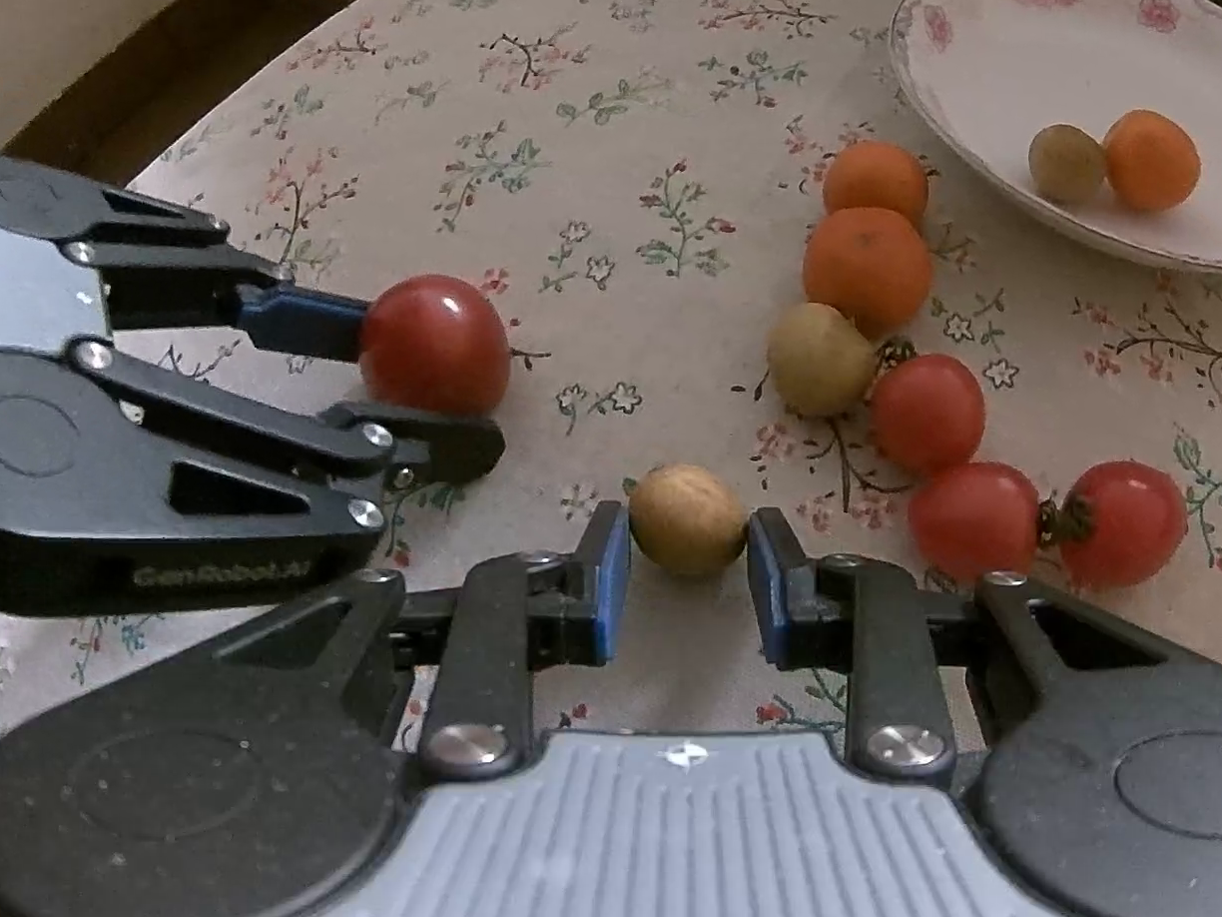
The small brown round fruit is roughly one inch across.
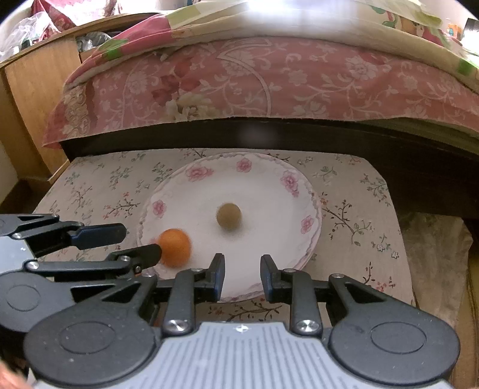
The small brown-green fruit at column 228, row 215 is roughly one inch across.
